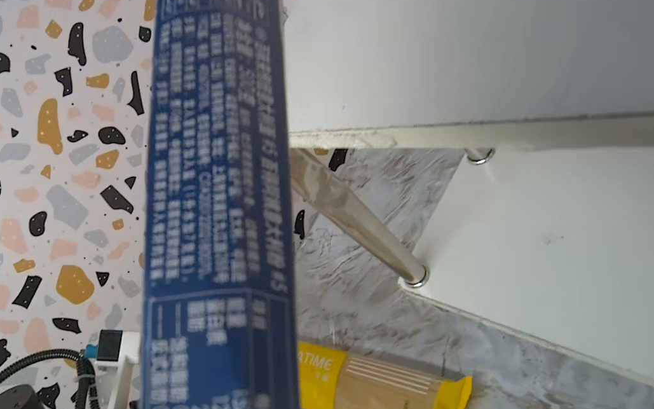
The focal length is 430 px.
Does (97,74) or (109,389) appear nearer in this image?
(109,389)

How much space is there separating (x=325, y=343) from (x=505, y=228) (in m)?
0.285

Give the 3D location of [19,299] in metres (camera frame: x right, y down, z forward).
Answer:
(-0.477, 0.138, 0.569)

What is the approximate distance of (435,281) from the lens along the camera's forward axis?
51.2 centimetres

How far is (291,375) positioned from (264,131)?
0.037m

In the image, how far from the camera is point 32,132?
56.1 cm

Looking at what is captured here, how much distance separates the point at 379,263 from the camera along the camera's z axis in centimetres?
66.7

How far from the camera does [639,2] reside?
7.08 inches

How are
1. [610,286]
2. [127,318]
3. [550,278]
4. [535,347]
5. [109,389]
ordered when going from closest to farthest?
[109,389], [610,286], [550,278], [535,347], [127,318]

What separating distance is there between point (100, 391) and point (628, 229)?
1.641ft

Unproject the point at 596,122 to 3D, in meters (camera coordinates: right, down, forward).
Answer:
(0.084, -0.024, 0.168)

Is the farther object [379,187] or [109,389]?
[379,187]

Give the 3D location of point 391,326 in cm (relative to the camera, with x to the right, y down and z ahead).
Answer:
(7.8, 15.2, 59.3)

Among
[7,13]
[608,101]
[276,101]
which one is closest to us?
[276,101]

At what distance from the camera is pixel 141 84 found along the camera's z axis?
65.4 cm

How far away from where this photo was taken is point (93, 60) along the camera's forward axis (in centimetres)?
60.4

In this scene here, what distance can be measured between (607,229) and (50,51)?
0.689m

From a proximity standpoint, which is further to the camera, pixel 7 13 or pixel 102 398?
pixel 7 13

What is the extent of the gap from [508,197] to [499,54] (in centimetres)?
33.4

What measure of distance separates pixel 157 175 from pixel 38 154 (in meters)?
0.649

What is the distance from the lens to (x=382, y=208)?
0.724m

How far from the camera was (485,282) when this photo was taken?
479mm

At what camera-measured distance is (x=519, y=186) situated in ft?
1.703
